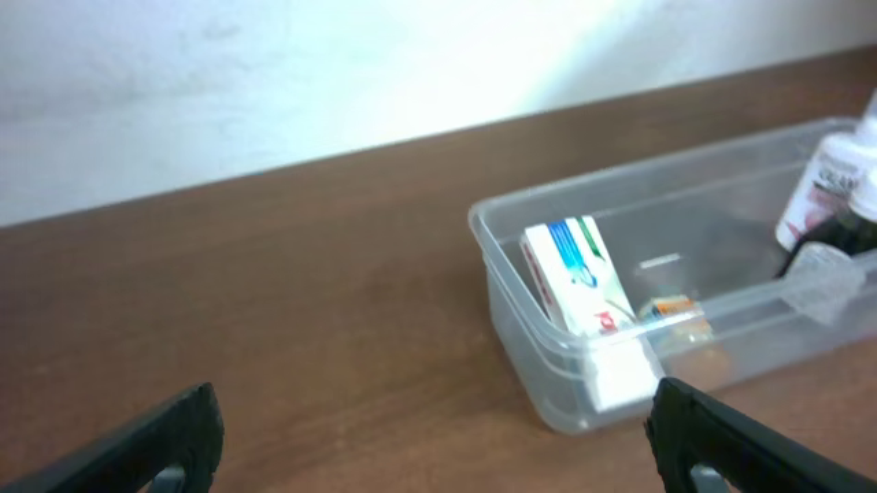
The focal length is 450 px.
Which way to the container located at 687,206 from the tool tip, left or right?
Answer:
right
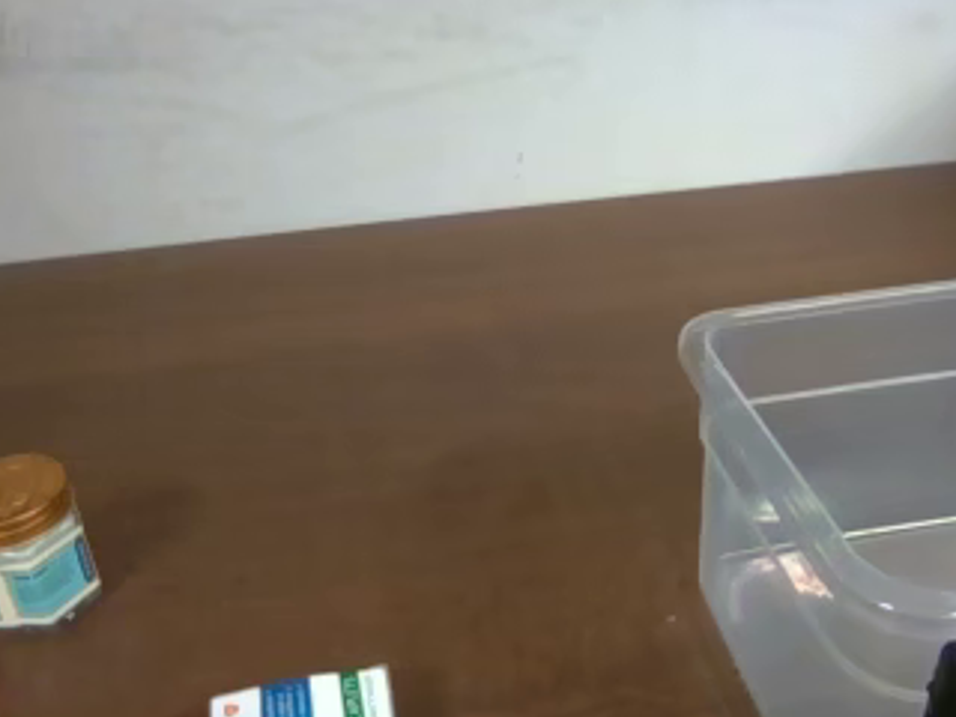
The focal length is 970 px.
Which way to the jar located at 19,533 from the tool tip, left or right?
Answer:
left
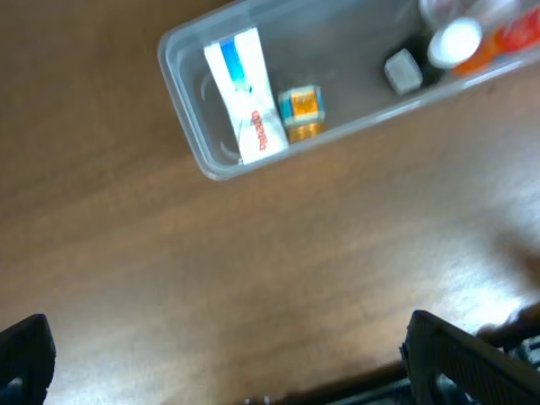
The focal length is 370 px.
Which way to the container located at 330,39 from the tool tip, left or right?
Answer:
right
